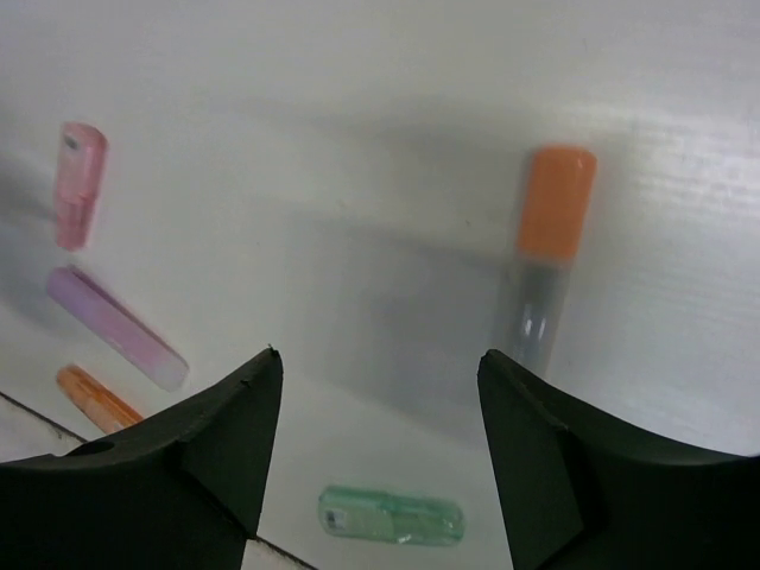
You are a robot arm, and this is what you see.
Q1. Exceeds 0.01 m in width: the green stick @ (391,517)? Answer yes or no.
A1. Yes.

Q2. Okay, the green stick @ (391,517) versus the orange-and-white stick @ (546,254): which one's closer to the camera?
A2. The orange-and-white stick.

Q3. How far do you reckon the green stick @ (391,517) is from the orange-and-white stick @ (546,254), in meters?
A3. About 0.163 m.

